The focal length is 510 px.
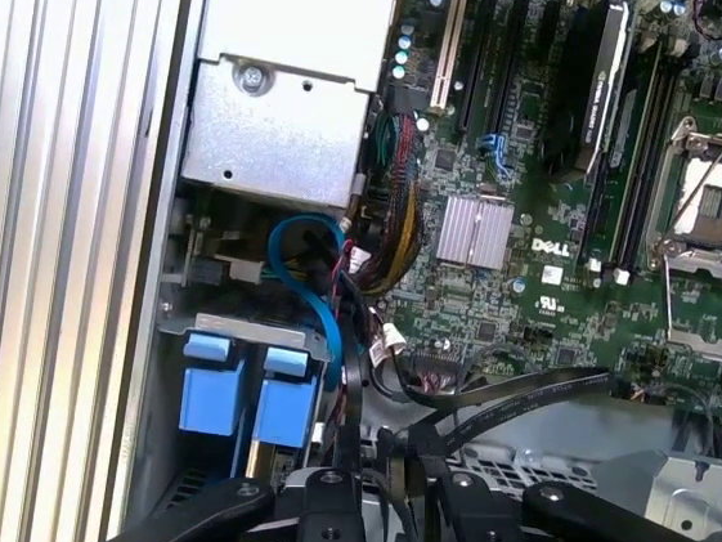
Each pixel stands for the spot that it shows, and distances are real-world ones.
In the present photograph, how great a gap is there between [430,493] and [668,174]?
317 millimetres

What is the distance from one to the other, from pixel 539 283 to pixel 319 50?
22.7 cm

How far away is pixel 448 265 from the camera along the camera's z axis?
336 millimetres

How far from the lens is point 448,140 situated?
0.33 meters

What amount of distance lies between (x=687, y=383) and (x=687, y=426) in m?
0.04

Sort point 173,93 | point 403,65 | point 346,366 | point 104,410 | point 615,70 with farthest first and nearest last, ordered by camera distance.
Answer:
point 104,410 → point 403,65 → point 615,70 → point 346,366 → point 173,93

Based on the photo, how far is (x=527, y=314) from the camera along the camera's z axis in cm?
34.5

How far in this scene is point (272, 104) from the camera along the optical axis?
7.28 inches

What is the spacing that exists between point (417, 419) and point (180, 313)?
0.650 feet

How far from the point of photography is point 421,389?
33.9 centimetres

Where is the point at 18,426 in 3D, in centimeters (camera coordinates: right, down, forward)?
(-24.3, 11.0, 34.5)

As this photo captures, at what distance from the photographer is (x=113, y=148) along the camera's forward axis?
340mm

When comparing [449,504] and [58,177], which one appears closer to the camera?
[449,504]

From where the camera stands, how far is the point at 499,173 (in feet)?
1.10

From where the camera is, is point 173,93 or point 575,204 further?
point 575,204

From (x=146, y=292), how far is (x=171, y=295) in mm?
25

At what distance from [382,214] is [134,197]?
0.563ft

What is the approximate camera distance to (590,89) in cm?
26.4

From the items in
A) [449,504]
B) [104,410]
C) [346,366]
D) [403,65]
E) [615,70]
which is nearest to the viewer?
[449,504]

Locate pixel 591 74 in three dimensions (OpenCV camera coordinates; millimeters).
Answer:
(118, -101, 266)

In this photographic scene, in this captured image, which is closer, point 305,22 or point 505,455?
point 305,22

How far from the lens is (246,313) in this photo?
8.99 inches

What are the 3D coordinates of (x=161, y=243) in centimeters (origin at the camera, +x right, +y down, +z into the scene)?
(-7.3, -1.0, 18.3)
